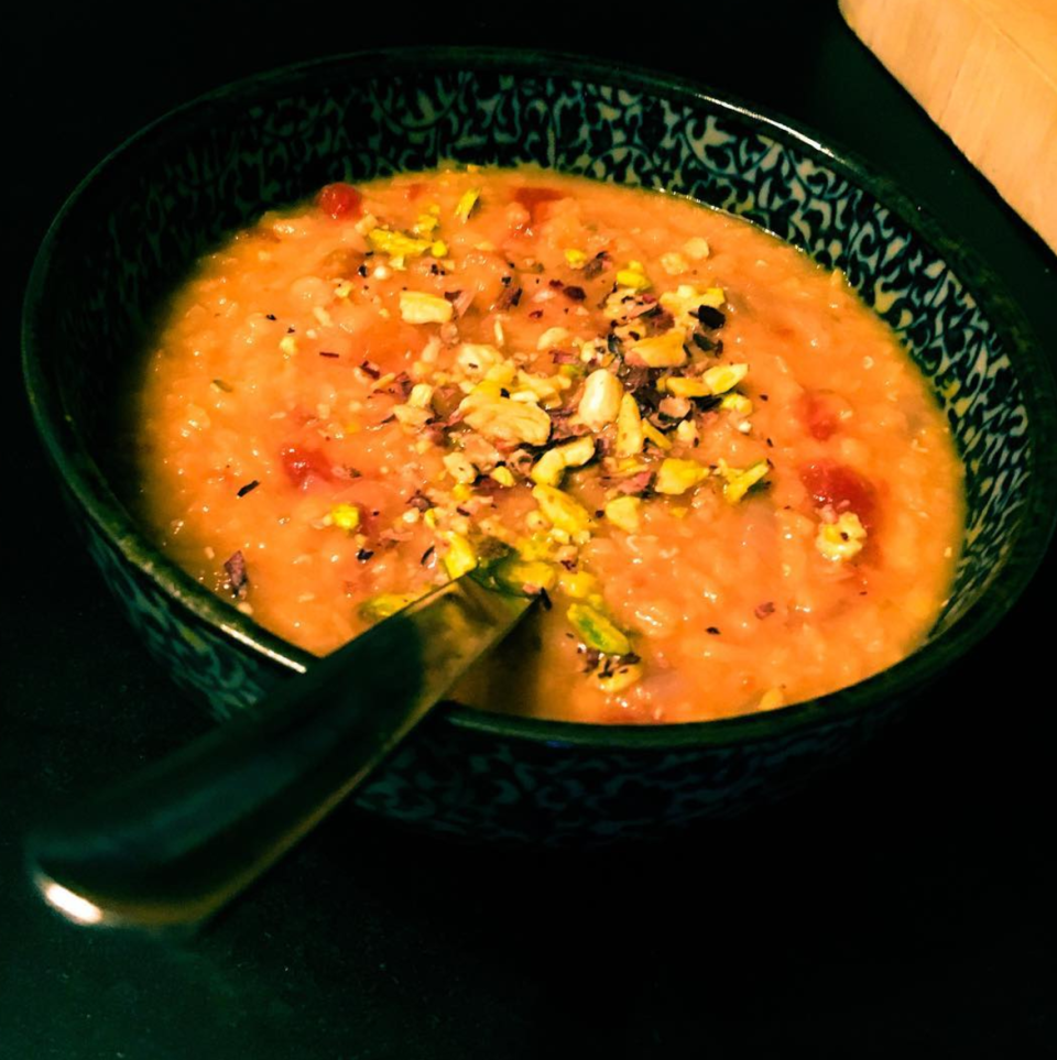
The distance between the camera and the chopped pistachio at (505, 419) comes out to 30 centimeters.
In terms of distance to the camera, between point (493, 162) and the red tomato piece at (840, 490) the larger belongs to point (493, 162).
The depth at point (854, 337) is 34 centimeters.
